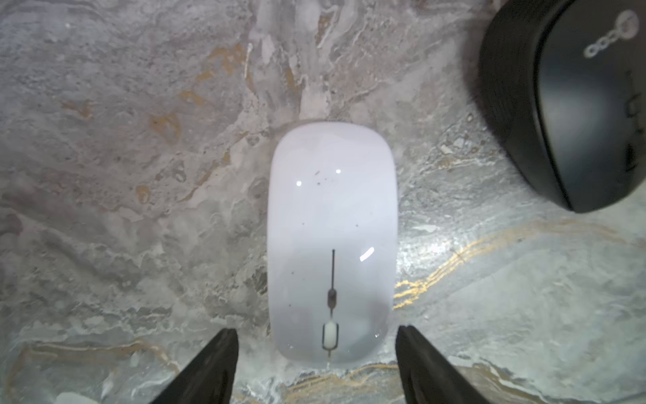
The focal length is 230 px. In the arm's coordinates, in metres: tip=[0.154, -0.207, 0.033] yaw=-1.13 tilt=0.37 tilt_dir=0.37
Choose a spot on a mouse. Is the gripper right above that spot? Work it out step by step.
Mouse: at (562, 63)
Where the gripper would land: (316, 310)
Gap right in the image ≈ 0.086 m
Gap up in the image ≈ 0.099 m
Image right, in the arm's axes = (cos(yaw), sin(yaw)) = (cos(-1.13), sin(-1.13)) = (0.427, -0.904)
Image up, in the arm's axes = (-sin(yaw), cos(yaw)) = (0.904, 0.427)
Move = gap right × image right + gap up × image up = 0.086 × (0.427, -0.904) + 0.099 × (0.904, 0.427) = (0.126, -0.035) m
New position = tip + move = (0.154, -0.207) + (0.126, -0.035) = (0.280, -0.242) m
Distance to move = √(0.126² + (-0.035)²) = 0.131 m
Lined up (within 0.02 m)? 0.131 ≥ 0.02, so no
